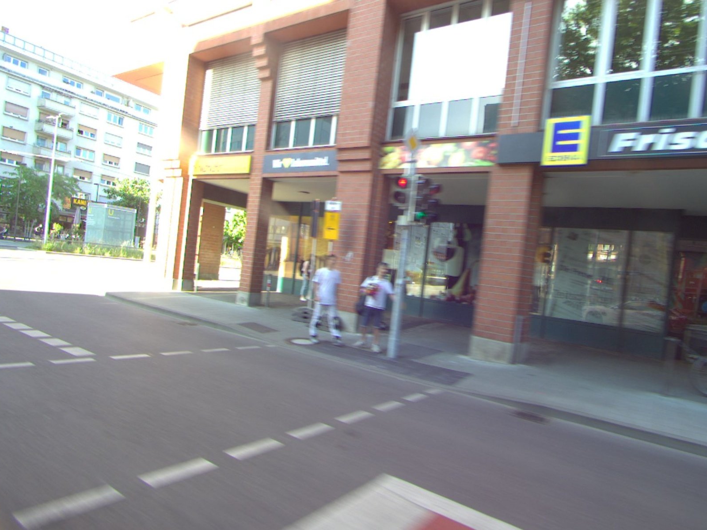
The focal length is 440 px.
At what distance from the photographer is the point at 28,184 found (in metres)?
44.1

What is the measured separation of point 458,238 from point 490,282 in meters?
5.01

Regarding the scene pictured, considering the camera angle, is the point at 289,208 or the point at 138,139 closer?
the point at 289,208

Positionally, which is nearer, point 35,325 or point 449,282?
point 35,325

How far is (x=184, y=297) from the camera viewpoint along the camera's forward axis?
13.5 m

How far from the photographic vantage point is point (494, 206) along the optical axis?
847cm

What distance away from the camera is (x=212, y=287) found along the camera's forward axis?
56.7ft

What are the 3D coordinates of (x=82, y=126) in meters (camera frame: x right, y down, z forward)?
(-35.05, -17.35, 59.25)

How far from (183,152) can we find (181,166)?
430 mm

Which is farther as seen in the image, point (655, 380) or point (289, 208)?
point (289, 208)

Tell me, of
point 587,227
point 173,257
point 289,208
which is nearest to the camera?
point 587,227

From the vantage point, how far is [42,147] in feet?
179

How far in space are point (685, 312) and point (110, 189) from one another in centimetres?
5627

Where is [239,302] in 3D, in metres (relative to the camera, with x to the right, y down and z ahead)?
(-3.34, 1.06, 12.98)

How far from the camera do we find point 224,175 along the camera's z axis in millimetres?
13853

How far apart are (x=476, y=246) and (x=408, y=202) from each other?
5.74 meters

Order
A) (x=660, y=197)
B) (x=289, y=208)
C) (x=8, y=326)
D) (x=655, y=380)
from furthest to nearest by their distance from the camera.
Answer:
(x=289, y=208)
(x=660, y=197)
(x=655, y=380)
(x=8, y=326)

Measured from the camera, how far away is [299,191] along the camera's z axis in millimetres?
14253

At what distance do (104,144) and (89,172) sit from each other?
13.8 ft

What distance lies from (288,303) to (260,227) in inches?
117

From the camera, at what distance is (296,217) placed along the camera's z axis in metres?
17.3

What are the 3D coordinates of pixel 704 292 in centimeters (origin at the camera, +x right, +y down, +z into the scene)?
(873, 66, 1036)

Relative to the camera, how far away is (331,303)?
29.4 feet
